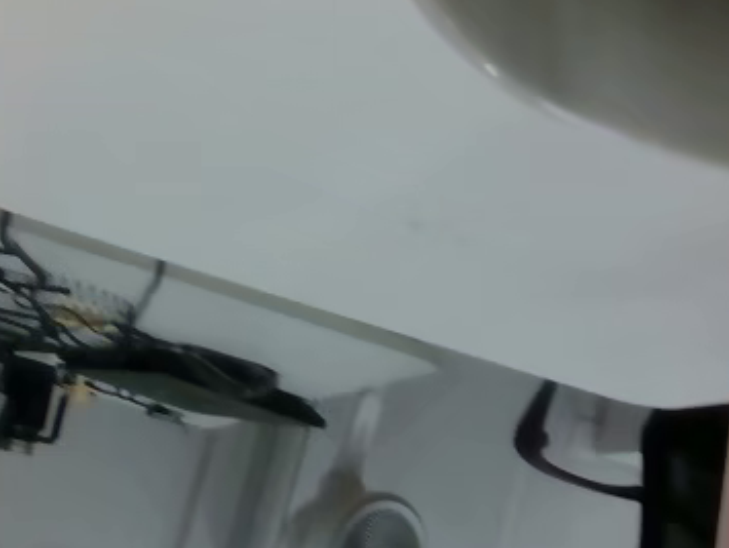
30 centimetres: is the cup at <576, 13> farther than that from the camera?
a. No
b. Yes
a

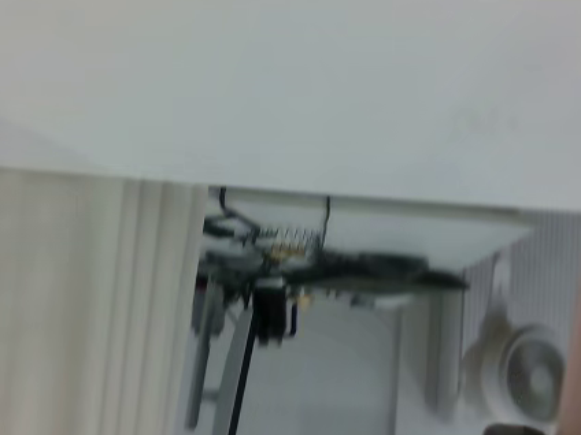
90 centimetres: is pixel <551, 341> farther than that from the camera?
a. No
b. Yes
b

